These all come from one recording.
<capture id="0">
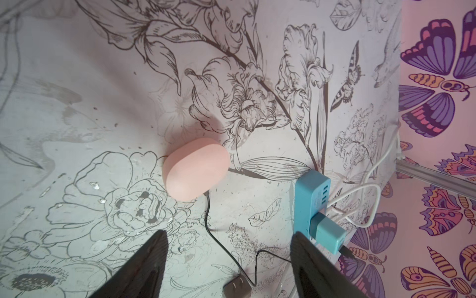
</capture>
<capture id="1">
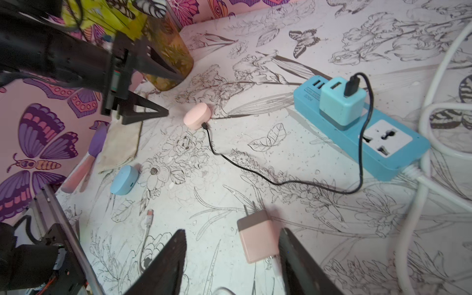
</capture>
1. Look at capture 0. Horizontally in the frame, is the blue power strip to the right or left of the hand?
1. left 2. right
2
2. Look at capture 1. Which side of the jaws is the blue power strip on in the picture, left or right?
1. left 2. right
2
